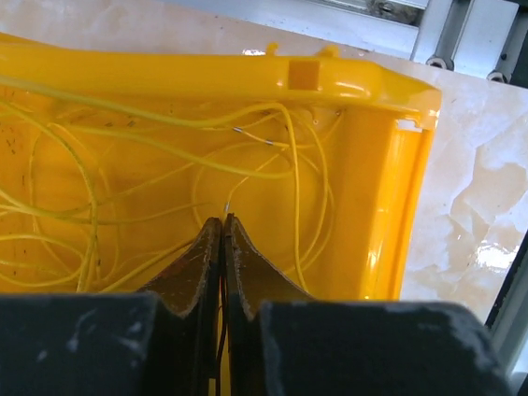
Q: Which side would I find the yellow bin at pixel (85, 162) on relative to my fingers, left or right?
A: left
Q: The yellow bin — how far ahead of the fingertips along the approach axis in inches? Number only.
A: 1.2
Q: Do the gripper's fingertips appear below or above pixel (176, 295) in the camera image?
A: above
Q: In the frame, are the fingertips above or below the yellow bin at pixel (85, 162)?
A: below
